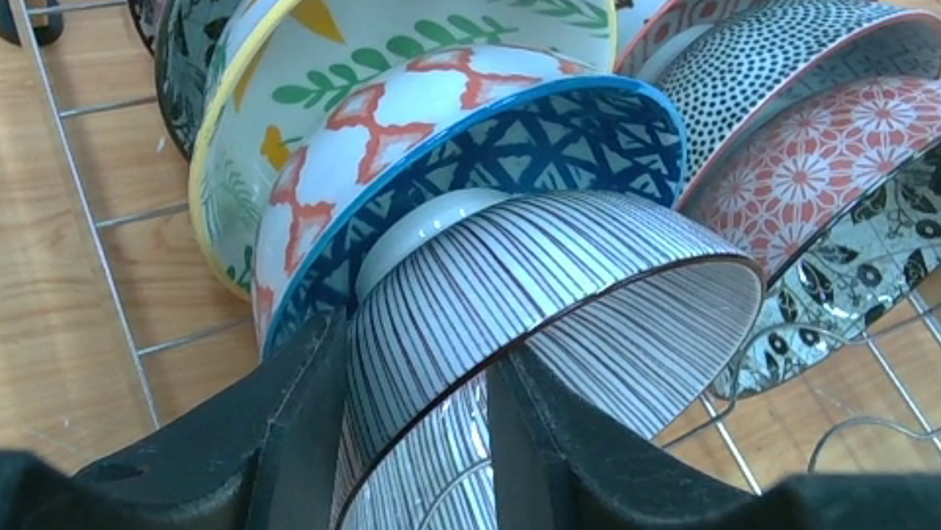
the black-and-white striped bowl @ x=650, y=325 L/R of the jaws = right
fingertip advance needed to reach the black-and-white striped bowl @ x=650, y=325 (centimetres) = 3.0
